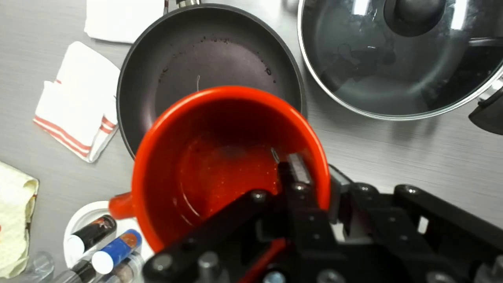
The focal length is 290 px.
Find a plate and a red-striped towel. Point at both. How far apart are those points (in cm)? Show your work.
Plate: pixel (87, 211), depth ≈ 57.3 cm
Red-striped towel: pixel (74, 110), depth ≈ 55.0 cm
Gap in the image plane ≈ 19.8 cm
Depth gap = 57.3 − 55.0 = 2.3 cm
Straight-line distance = √(gap in the image plane² + depth gap²) = √(19.8² + 2.3²) = 19.9 cm
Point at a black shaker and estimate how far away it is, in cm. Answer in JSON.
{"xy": [94, 232], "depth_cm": 51.7}
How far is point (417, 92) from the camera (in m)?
0.424
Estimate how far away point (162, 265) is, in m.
0.083
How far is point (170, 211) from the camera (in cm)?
17.3
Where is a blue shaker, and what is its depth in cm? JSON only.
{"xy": [117, 249], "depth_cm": 48.7}
